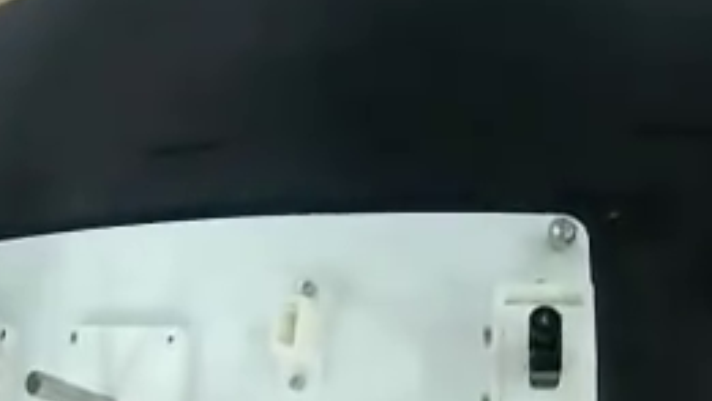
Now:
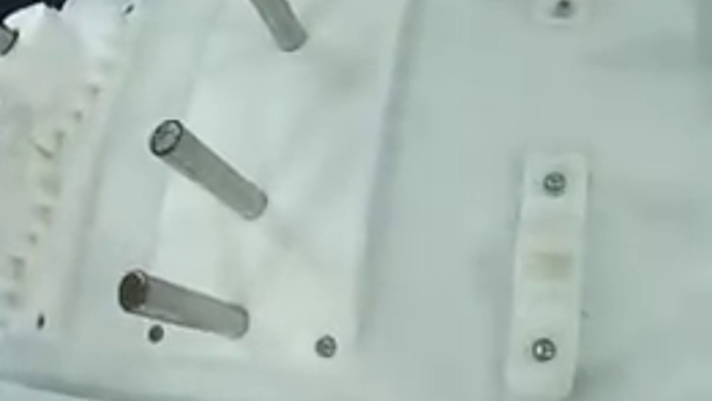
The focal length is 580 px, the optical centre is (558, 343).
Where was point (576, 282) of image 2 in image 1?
out of view
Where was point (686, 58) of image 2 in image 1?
out of view
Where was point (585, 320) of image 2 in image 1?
out of view
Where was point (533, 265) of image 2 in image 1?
out of view
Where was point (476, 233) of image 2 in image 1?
out of view
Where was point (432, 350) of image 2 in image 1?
out of view
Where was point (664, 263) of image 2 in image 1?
out of view
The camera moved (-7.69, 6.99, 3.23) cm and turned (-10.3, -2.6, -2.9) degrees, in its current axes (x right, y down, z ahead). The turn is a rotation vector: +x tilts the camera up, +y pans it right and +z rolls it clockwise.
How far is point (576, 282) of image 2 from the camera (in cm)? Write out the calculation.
In image 1: out of view, so can't triangulate
Estimated depth: about 13.6 cm
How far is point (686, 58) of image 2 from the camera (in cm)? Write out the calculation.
In image 1: out of view, so can't triangulate
Estimated depth: about 14.5 cm
